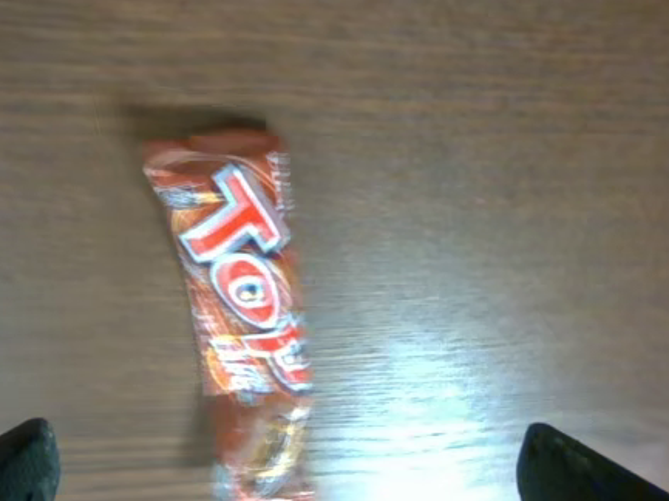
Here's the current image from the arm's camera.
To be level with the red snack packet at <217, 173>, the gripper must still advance 3.8 in.
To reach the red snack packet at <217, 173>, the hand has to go left.
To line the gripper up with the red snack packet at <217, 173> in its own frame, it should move 1.0 in left and 1.1 in up.
